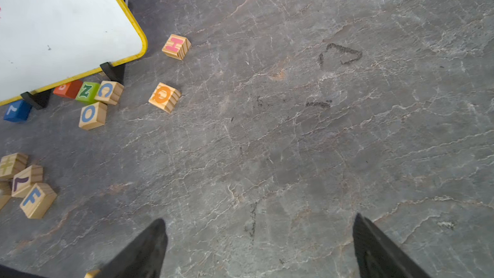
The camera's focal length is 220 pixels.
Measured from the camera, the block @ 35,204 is 27.3 centimetres away.
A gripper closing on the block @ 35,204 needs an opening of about 3.1 centimetres.
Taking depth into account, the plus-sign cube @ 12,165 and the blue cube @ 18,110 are 9.1 centimetres apart.
